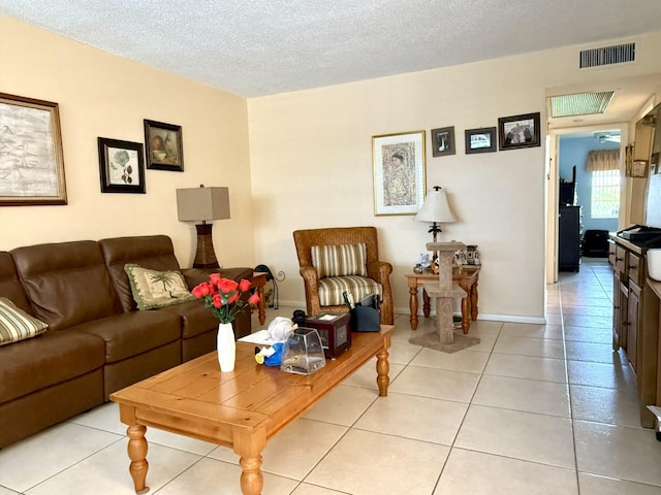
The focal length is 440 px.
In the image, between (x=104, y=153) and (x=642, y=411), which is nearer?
(x=642, y=411)

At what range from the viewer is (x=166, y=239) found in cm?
378

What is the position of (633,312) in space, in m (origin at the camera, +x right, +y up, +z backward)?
(1.70, -0.37, -2.46)

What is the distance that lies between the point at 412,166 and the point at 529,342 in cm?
199

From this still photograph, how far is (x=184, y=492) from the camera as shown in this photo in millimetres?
1795

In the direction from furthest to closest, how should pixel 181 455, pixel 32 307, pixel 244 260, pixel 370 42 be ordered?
pixel 244 260
pixel 370 42
pixel 32 307
pixel 181 455

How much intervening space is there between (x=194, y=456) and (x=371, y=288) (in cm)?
217

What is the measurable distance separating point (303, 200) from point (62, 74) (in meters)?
2.54

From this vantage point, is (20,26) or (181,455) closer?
(181,455)

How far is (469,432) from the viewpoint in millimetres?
2172

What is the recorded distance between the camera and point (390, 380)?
9.39 feet

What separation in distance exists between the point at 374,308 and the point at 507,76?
2729 millimetres

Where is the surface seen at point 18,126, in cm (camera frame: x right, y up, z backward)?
(-209, 81, -293)

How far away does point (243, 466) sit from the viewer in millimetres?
1459

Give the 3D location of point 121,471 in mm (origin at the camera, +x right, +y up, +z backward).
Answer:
(-931, -1000, -1952)

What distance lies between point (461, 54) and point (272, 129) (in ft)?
7.32

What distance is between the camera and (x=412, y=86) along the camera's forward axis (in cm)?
436

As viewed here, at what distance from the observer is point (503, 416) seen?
233cm

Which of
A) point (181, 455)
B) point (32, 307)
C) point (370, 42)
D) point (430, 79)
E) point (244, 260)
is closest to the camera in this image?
point (181, 455)

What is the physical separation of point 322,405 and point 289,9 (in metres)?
2.52

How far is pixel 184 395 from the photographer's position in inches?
67.7

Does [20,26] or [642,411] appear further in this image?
[20,26]

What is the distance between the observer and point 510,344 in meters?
3.49
